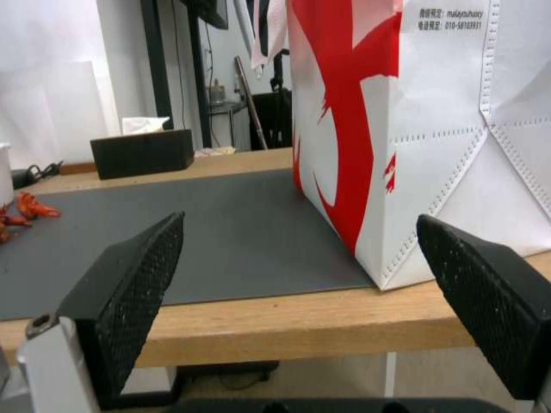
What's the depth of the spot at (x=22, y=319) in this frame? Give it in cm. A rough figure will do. 25
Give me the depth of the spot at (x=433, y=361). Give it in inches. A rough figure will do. 46
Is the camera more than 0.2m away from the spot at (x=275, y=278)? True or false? True.
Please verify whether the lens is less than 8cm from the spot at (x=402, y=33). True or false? False.
